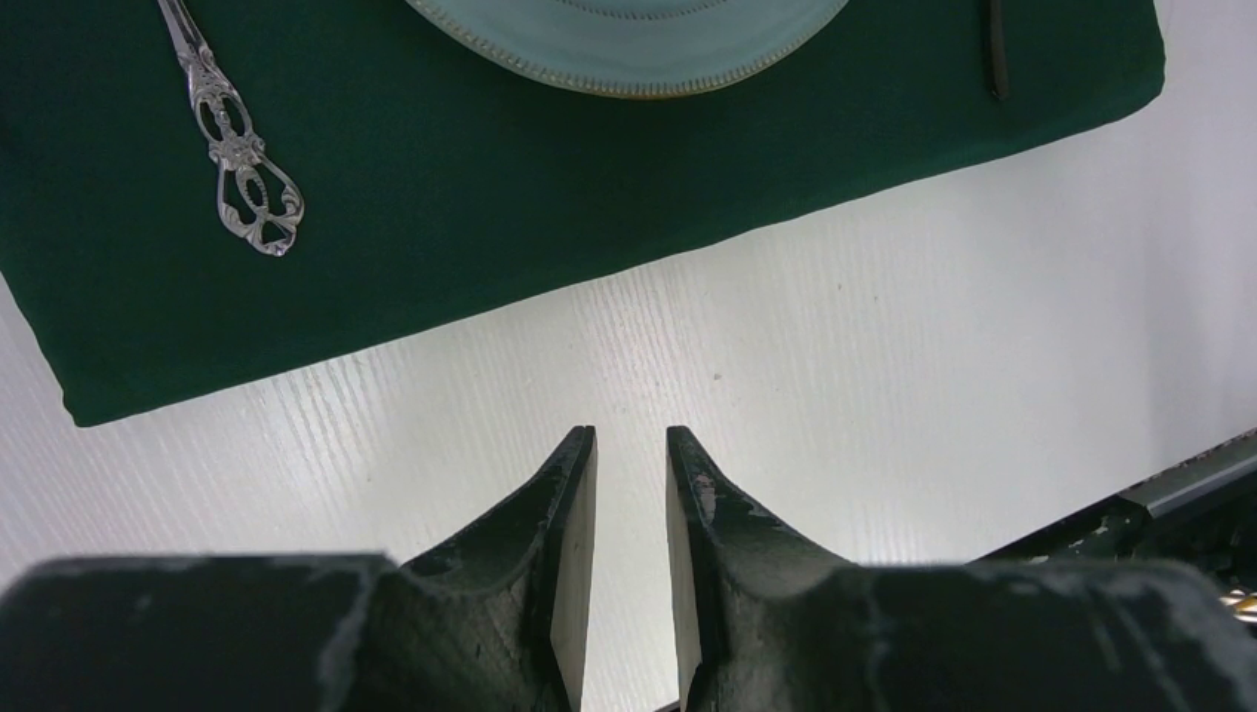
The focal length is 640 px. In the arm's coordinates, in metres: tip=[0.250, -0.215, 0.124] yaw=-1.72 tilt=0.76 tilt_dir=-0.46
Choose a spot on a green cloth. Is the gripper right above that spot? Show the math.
Green cloth: at (500, 186)
Where the gripper would land: (554, 360)
Offset right in the image ≈ -0.020 m
Offset up in the image ≈ 0.067 m
Image right, in the arm's axes = (cos(yaw), sin(yaw)) = (cos(-1.72), sin(-1.72)) = (-0.149, -0.989)
Image up, in the arm's axes = (-sin(yaw), cos(yaw)) = (0.989, -0.149)
Move = offset right * image right + offset up * image up = -0.020 * (-0.149, -0.989) + 0.067 * (0.989, -0.149) = (0.069, 0.010) m
Goal = tip + move = (0.250, -0.215) + (0.069, 0.010) = (0.319, -0.205) m
Distance to move = sqrt(0.069^2 + 0.010^2) = 0.070 m
Lined up (within 0.02 m)? 0.070 >= 0.02, so no
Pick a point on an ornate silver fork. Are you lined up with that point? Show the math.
Ornate silver fork: at (237, 149)
Where the gripper would land: (554, 360)
Offset right in the image ≈ -0.103 m
Offset up in the image ≈ 0.077 m
Image right, in the arm's axes = (cos(yaw), sin(yaw)) = (cos(-1.72), sin(-1.72)) = (-0.149, -0.989)
Image up, in the arm's axes = (-sin(yaw), cos(yaw)) = (0.989, -0.149)
Move = offset right * image right + offset up * image up = -0.103 * (-0.149, -0.989) + 0.077 * (0.989, -0.149) = (0.091, 0.090) m
Goal = tip + move = (0.250, -0.215) + (0.091, 0.090) = (0.341, -0.125) m
Distance to move = sqrt(0.091^2 + 0.090^2) = 0.128 m
Lined up (within 0.02 m)? 0.128 >= 0.02, so no
